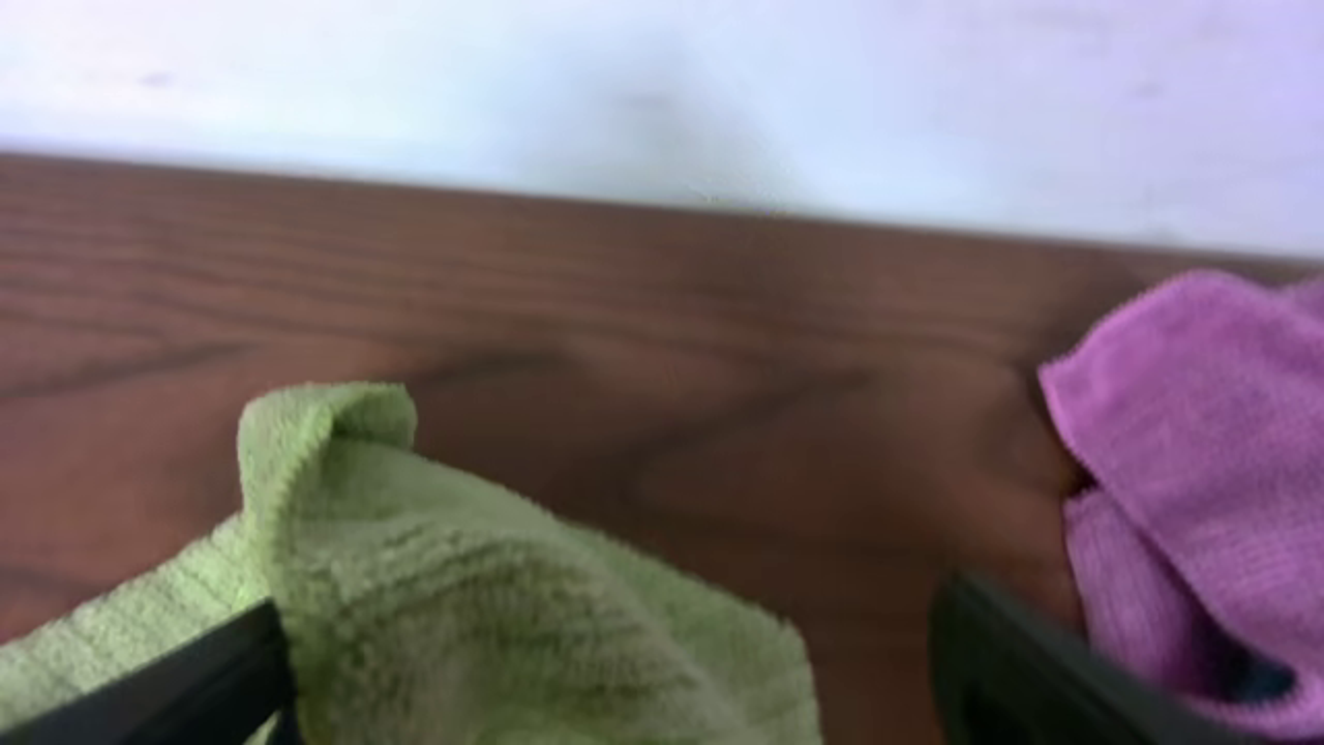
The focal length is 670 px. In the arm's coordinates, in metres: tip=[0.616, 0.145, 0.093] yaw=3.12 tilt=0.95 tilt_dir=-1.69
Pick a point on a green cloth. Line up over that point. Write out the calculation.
Green cloth: at (489, 630)
Where the gripper would land: (648, 624)
Error right in the picture ≈ -0.023 m
Error up in the picture ≈ -0.002 m
Picture right, in the arm's axes = (cos(yaw), sin(yaw)) = (cos(3.12), sin(3.12)) = (-1.000, 0.022)
Picture up, in the arm's axes = (-sin(yaw), cos(yaw)) = (-0.022, -1.000)
Move = error right × picture right + error up × picture up = -0.023 × (-1.000, 0.022) + (-0.002) × (-0.022, -1.000) = (0.023, 0.001) m
Target = tip + move = (0.616, 0.145) + (0.023, 0.001) = (0.639, 0.146) m
Distance to move = √(0.023² + 0.001²) = 0.023 m
Already lined up (within 0.02 m)? 0.023 ≥ 0.02, so no
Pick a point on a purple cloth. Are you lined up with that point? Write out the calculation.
Purple cloth: at (1184, 392)
Where the gripper would land: (648, 624)
Error right in the picture ≈ 0.171 m
Error up in the picture ≈ 0.081 m
Picture right, in the arm's axes = (cos(yaw), sin(yaw)) = (cos(3.12), sin(3.12)) = (-1.000, 0.022)
Picture up, in the arm's axes = (-sin(yaw), cos(yaw)) = (-0.022, -1.000)
Move = error right × picture right + error up × picture up = 0.171 × (-1.000, 0.022) + 0.081 × (-0.022, -1.000) = (-0.173, -0.077) m
Target = tip + move = (0.616, 0.145) + (-0.173, -0.077) = (0.443, 0.068) m
Distance to move = √((-0.173)² + (-0.077)²) = 0.189 m
Lined up (within 0.02 m)? 0.189 ≥ 0.02, so no
